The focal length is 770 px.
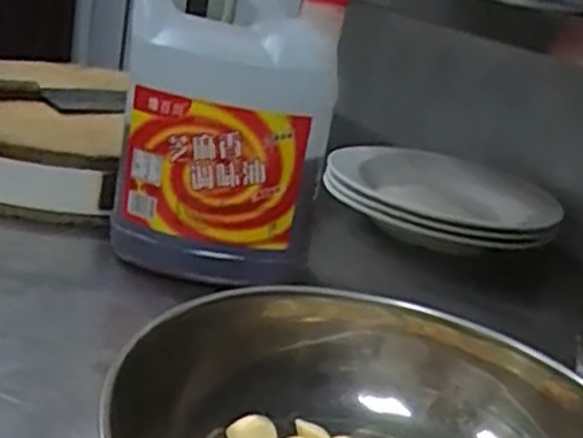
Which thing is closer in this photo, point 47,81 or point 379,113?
point 47,81

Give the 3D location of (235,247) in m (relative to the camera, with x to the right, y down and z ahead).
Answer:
(-0.053, 0.028, 0.733)

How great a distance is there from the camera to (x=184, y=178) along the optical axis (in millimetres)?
705

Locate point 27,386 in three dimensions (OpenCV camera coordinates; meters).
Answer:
(-0.189, 0.120, 0.542)

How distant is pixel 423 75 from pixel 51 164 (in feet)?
2.937

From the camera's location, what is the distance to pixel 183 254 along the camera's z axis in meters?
0.735

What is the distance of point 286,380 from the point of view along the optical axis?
53.8 cm

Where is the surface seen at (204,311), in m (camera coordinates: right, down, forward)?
(-0.060, 0.064, 0.534)

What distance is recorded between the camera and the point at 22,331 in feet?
1.996

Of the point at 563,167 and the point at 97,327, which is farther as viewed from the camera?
the point at 563,167

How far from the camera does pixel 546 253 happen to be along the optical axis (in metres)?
1.004

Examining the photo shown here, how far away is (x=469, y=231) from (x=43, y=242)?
488 mm

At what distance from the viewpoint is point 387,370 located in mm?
552

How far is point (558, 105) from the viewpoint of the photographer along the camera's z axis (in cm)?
140.9

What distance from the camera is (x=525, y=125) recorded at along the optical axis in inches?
56.96

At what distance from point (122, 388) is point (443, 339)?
22.3cm

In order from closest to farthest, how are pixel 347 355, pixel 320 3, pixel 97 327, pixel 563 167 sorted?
pixel 347 355, pixel 97 327, pixel 320 3, pixel 563 167

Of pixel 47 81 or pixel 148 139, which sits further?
pixel 47 81

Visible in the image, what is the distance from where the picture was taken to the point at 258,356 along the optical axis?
0.518 metres

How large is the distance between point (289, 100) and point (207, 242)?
15.5cm

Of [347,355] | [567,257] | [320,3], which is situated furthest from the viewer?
[567,257]

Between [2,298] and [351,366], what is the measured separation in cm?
31.7

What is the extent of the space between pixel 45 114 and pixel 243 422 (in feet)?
2.024
